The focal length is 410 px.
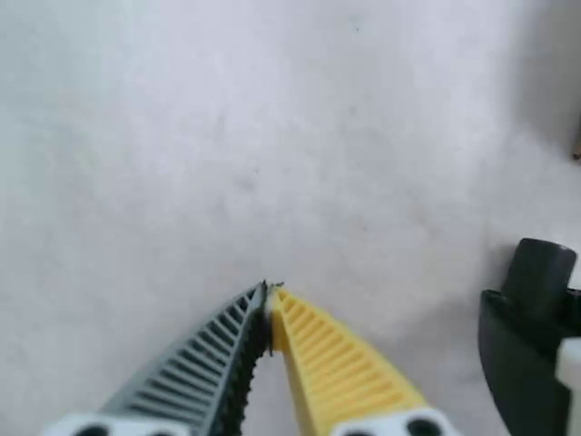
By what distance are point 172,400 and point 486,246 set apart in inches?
4.73

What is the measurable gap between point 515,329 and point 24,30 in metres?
0.195

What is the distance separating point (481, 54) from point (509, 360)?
0.112m

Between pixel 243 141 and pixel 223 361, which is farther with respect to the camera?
pixel 243 141

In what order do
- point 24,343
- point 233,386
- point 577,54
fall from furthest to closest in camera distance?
point 577,54
point 24,343
point 233,386

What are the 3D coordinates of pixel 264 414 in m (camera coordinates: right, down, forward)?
(-0.009, 0.067, 0.140)

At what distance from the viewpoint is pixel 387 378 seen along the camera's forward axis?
0.088 m

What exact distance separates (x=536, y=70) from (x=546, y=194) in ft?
0.160

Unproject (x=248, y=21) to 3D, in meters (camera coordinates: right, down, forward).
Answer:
(-0.016, -0.075, 0.156)

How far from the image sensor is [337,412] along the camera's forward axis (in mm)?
80

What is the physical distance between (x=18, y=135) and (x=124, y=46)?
0.164 feet

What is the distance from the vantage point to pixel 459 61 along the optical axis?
0.158 meters

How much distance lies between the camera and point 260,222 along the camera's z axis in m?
0.148

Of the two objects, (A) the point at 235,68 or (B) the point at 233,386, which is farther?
(A) the point at 235,68

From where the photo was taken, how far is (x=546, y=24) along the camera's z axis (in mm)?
161

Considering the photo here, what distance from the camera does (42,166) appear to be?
147 mm

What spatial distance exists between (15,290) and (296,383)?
4.23 inches

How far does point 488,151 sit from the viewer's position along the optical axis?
0.155 metres

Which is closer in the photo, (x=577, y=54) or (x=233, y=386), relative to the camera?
(x=233, y=386)

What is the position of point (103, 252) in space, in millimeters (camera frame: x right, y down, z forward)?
(-66, 12, 144)

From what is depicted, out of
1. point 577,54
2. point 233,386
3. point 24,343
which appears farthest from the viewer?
point 577,54

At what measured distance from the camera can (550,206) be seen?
6.03 inches

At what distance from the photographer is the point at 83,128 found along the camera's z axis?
0.149 metres
